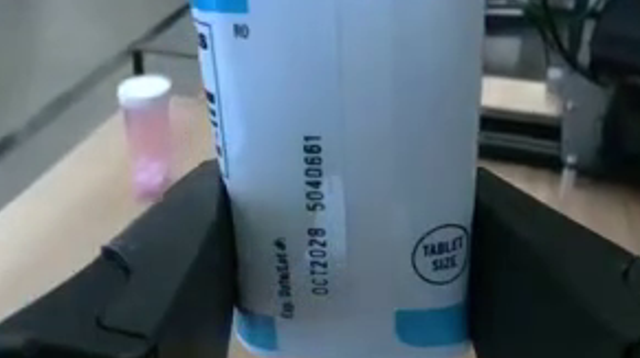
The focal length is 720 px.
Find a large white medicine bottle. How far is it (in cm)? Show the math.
Location: (341, 7)
Edge pixels: (198, 37), (481, 31)
Apparent span = sqrt((481 - 198)**2 + (37 - 31)**2) = 283 px
True span ~ 3.3 cm
Depth = focal length * true span / apparent span = 720 * 3.3 / 283 = 8.4 cm
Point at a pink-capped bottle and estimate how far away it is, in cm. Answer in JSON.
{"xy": [146, 121], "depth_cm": 36.8}
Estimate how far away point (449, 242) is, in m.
0.089
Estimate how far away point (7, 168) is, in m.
2.253
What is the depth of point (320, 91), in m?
0.082
